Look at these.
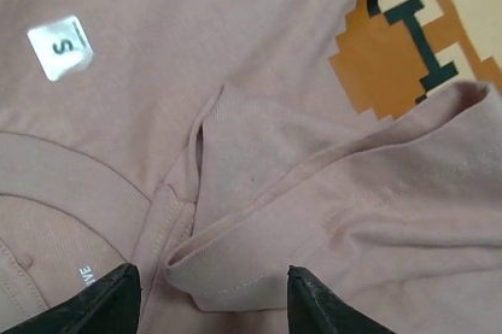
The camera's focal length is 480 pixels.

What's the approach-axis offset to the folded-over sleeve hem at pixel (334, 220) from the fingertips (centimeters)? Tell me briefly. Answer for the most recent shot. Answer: 4.2 cm more.
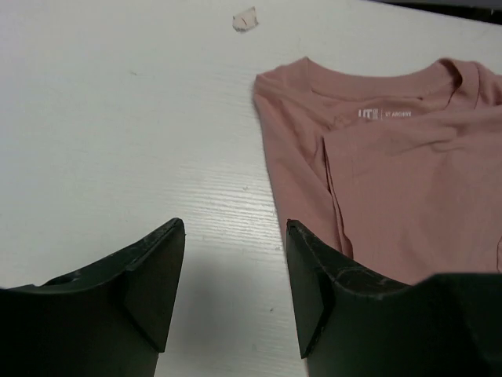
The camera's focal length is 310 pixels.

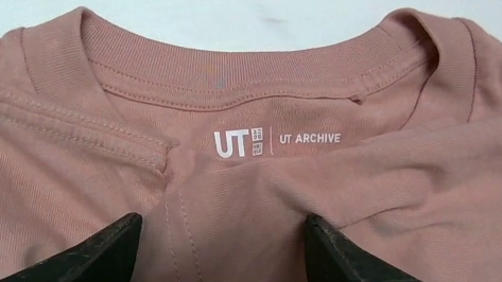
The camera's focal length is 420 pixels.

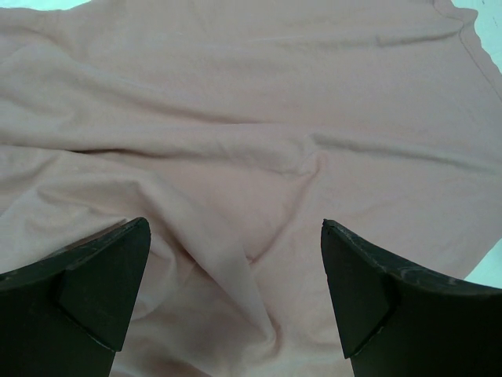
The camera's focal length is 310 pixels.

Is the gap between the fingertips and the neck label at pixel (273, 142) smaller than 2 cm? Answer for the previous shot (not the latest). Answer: no
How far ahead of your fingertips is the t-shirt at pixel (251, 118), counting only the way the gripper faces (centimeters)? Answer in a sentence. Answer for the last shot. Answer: The t-shirt at pixel (251, 118) is 15.0 cm ahead.
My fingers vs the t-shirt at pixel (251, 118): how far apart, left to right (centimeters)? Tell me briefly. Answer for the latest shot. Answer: 1.0 cm right, approximately.
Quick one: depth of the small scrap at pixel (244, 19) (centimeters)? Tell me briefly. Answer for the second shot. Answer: Approximately 31.1 cm.
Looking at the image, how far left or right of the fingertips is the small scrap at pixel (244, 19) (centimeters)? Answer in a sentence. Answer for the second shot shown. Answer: That's 0.4 cm right.
